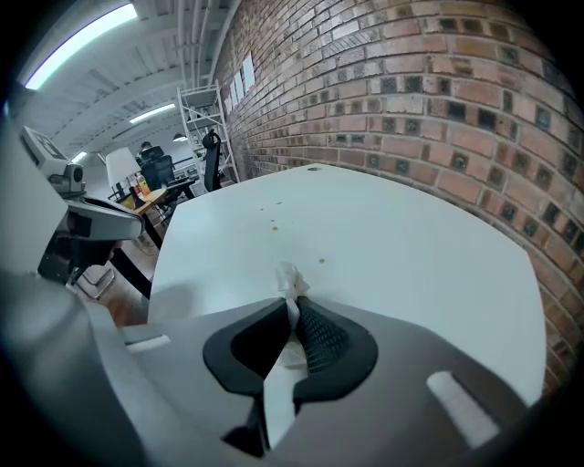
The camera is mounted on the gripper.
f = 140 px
1. How much distance separates the camera from point (218, 257)?
[A] 10.5cm
[B] 17.3cm
B
2. Taking point (329, 287) as the reference, how far behind it is point (313, 163) in depth?
[A] 51.8cm
[B] 23.9cm
[C] 112.0cm
[D] 11.1cm
A
3. closer one? point (194, 174) / point (315, 172)
[A] point (194, 174)
[B] point (315, 172)
B
4. Find the distance between point (235, 168) and the camera.
[A] 316.9cm
[B] 212.2cm
[C] 142.0cm
B
